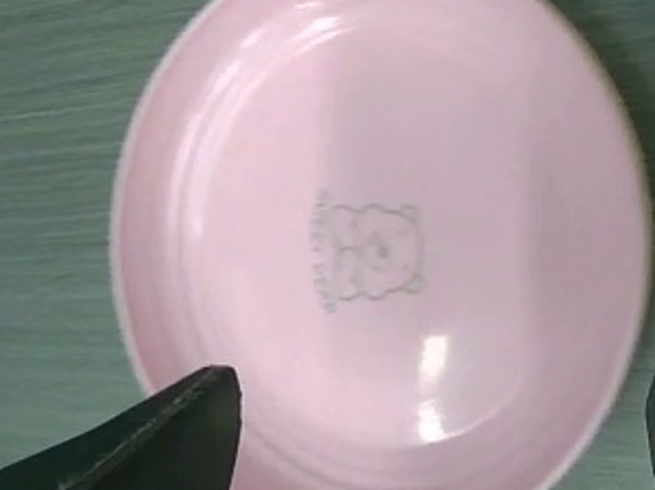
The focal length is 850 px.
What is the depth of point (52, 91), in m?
0.363
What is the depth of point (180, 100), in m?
0.301
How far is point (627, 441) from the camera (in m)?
0.279
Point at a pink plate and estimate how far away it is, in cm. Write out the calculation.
Position in the image: (381, 195)
Opposite edges: (205, 8), (563, 471)
Size in the image = √((563 - 205)² + (471 - 8)²) = 585 px
Physical size ≈ 19.2 cm
Depth = focal length × physical size / size in the image = 850 × 19.2 / 585 = 27.9 cm
